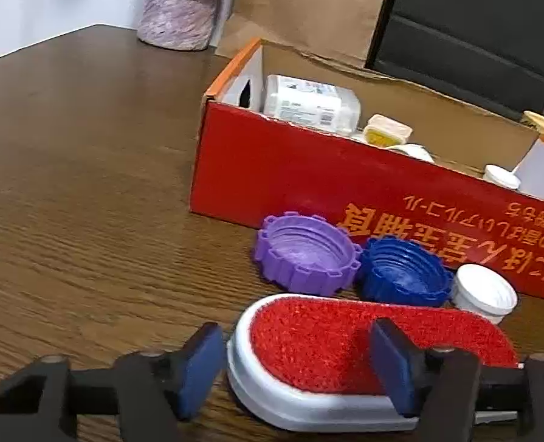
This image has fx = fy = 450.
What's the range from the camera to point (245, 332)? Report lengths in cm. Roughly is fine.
Estimated at 16 centimeters.

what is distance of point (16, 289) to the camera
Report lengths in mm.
It's roughly 183 millimeters from the lens.

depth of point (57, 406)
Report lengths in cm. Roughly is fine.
8 centimeters from the camera.

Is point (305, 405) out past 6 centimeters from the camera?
yes

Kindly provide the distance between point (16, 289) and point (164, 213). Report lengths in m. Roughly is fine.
Roughly 0.10 meters in a straight line.

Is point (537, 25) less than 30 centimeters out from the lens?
no

